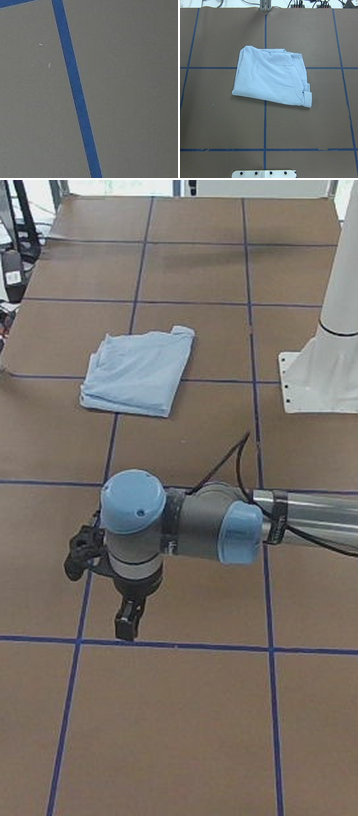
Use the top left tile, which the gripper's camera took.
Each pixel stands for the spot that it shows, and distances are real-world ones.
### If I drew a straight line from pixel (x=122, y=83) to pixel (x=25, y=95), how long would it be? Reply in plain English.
The actual distance between pixel (x=122, y=83) and pixel (x=25, y=95) is close to 9.0 centimeters.

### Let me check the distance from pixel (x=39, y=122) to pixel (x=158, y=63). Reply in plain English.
Straight-line distance, pixel (x=39, y=122) to pixel (x=158, y=63): 12.3 centimeters.

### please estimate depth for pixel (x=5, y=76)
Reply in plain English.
Judging by eye, pixel (x=5, y=76) is 36.5 centimeters from the camera.

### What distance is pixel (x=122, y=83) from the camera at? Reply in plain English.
Measured from the camera, pixel (x=122, y=83) is 37.0 centimeters away.

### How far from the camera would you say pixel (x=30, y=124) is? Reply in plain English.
In camera coordinates, pixel (x=30, y=124) has a depth of 37.0 centimeters.

